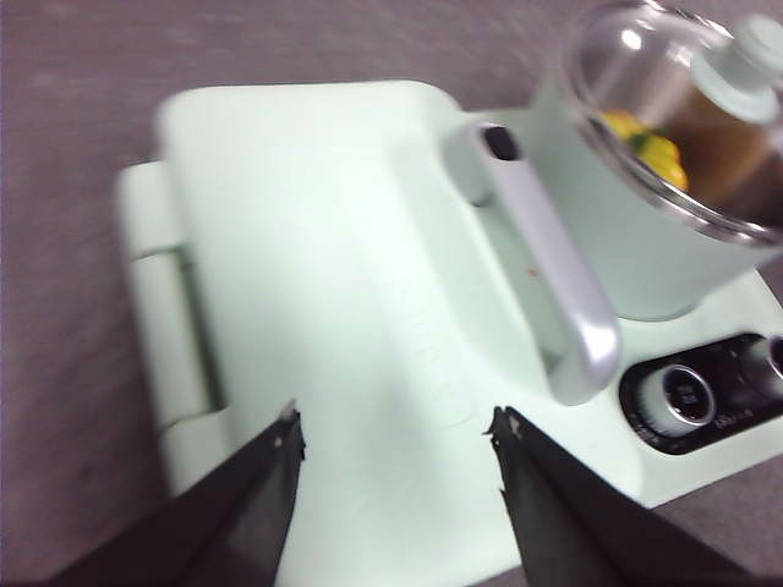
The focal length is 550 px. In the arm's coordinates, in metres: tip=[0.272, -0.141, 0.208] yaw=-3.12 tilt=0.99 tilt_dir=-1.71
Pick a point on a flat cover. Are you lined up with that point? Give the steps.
Flat cover: pixel (356, 305)
Where the gripper would land if lowered vertically: (341, 525)
Offset right in the picture: about 0.000 m
Offset up in the picture: about 0.089 m
Picture right, in the arm's axes = (cos(yaw), sin(yaw)) = (cos(-3.12), sin(-3.12)) = (-1.000, -0.022)
Picture up, in the arm's axes = (-sin(yaw), cos(yaw)) = (0.022, -1.000)
Move = offset right * picture right + offset up * picture up = 0.000 * (-1.000, -0.022) + 0.089 * (0.022, -1.000) = (0.002, -0.089) m
New position = tip + move = (0.272, -0.141) + (0.002, -0.089) = (0.274, -0.230) m
Length of the move = sqrt(0.002^2 + (-0.089)^2) = 0.089 m
Lined up (within 0.02 m)? 0.089 >= 0.02, so no
